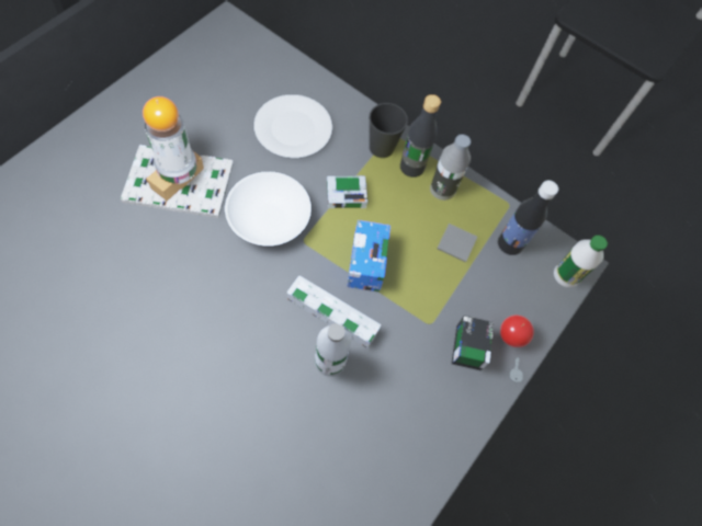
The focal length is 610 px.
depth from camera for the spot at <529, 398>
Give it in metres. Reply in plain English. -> Looking through the camera, the spot at <529, 398> is about 2.05 meters away.
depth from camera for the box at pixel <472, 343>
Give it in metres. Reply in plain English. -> Looking through the camera, the box at pixel <472, 343> is about 1.19 meters away.
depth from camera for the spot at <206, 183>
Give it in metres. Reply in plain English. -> Looking through the camera, the spot at <206, 183> is about 1.35 meters away.
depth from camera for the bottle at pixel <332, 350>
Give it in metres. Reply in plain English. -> Looking through the camera, the bottle at pixel <332, 350> is about 1.08 meters away.
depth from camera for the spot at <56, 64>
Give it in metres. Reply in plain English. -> Looking through the camera, the spot at <56, 64> is about 1.29 meters away.
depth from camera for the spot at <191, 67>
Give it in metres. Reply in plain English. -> Looking through the camera, the spot at <191, 67> is about 1.51 meters away.
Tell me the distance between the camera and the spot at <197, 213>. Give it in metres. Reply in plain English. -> The spot at <197, 213> lies at roughly 1.32 meters from the camera.
